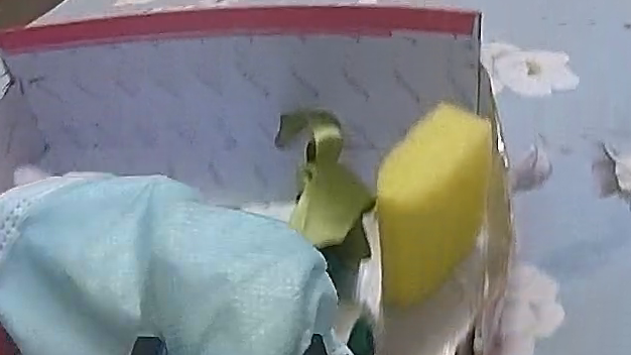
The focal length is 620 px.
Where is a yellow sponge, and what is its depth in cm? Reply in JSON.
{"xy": [435, 175], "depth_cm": 21.5}
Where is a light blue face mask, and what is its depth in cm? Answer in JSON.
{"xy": [83, 266], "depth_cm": 13.8}
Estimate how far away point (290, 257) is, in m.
0.119
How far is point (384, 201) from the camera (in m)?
0.213
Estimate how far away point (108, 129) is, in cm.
38.0
